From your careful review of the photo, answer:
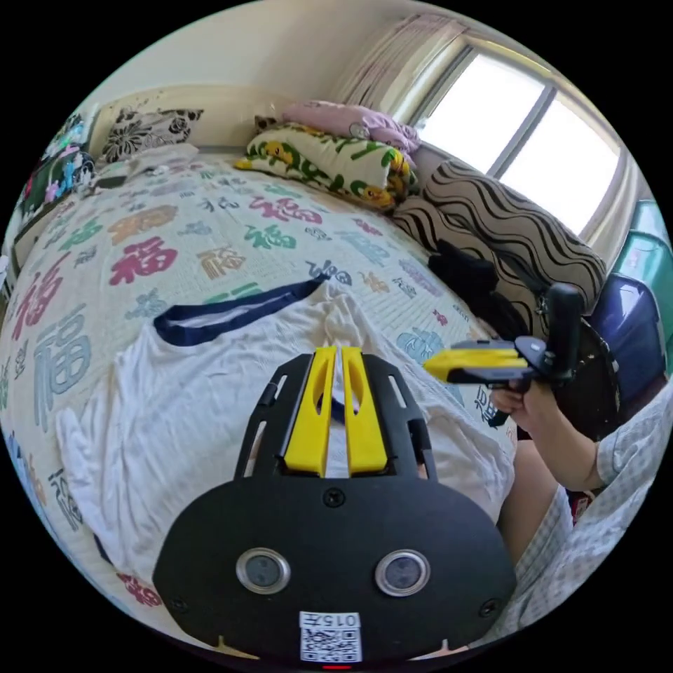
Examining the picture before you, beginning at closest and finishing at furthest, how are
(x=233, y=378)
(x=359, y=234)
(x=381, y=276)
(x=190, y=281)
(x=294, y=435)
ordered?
(x=294, y=435) < (x=233, y=378) < (x=190, y=281) < (x=381, y=276) < (x=359, y=234)

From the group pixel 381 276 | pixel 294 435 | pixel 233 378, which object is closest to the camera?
pixel 294 435

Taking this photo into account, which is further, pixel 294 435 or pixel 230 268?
pixel 230 268

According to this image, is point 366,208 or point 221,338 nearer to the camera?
point 221,338

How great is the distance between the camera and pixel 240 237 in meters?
0.300

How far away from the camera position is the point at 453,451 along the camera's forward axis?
8.36 inches

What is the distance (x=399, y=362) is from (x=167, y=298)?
323 mm

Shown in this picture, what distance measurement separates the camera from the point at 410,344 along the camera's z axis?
1.009 ft

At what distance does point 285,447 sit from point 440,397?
267mm

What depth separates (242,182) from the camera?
1.630ft

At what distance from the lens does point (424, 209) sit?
75.5 cm

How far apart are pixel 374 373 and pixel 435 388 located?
22.4 cm

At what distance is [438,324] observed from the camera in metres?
0.393

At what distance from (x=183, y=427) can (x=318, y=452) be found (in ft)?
0.477

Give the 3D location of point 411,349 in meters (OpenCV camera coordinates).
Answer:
(0.115, 0.010, 0.301)

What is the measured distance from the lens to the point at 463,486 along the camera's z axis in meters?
0.187

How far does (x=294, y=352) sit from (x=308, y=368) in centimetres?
12.0

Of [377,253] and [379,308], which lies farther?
[377,253]

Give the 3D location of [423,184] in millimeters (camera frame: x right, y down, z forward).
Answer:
(437, -818, 763)

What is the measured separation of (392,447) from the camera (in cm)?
6.4

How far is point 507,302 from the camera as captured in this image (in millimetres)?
505

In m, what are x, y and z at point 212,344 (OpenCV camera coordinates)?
(-0.132, 0.001, 0.181)

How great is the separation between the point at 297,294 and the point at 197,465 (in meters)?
0.233
